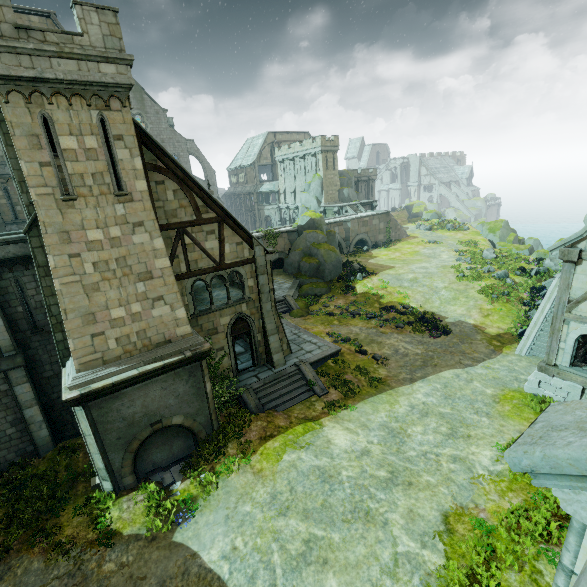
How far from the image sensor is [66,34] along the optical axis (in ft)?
30.8

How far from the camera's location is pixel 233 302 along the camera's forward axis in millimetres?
17217

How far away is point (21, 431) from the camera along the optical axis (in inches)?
565

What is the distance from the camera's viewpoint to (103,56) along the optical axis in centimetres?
992

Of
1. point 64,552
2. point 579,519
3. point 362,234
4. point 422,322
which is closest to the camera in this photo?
point 579,519

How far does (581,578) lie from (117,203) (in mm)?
13199

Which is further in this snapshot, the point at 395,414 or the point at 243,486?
the point at 395,414

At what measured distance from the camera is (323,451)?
45.1 feet

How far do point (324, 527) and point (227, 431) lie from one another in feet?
20.5

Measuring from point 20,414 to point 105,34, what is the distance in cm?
1513

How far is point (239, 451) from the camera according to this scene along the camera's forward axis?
46.3 feet

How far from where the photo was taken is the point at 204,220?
1538 centimetres

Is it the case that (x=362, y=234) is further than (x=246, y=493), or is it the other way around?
(x=362, y=234)

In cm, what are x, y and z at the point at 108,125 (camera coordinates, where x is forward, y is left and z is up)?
(1064, 621, 564)

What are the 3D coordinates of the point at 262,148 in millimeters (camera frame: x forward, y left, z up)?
(65679, 6436, 29701)

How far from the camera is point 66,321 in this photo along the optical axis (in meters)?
10.9

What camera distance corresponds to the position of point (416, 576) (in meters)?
9.28

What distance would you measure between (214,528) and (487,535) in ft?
29.5

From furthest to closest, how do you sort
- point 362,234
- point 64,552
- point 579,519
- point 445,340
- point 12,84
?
1. point 362,234
2. point 445,340
3. point 64,552
4. point 12,84
5. point 579,519

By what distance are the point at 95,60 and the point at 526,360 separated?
82.3ft

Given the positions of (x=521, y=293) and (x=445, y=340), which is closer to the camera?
(x=445, y=340)

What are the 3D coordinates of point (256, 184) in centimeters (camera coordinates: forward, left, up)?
(6651, 777, 2265)

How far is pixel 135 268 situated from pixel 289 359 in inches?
427
